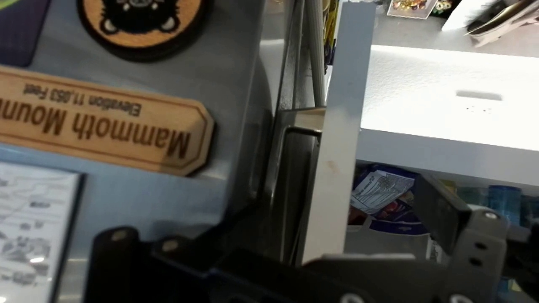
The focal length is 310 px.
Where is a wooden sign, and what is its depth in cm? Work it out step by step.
Location: (105, 122)
Opposite edges: (95, 160), (108, 87)
Apparent size = sqrt((108 - 95)**2 + (160 - 87)**2) = 74 px
Physical size ~ 3.0 cm
Distance from the camera = focal length * physical size / apparent size = 310 * 3.0 / 74 = 12.6 cm
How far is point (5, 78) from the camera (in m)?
0.128
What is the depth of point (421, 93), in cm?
85.2
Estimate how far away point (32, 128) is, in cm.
12.5
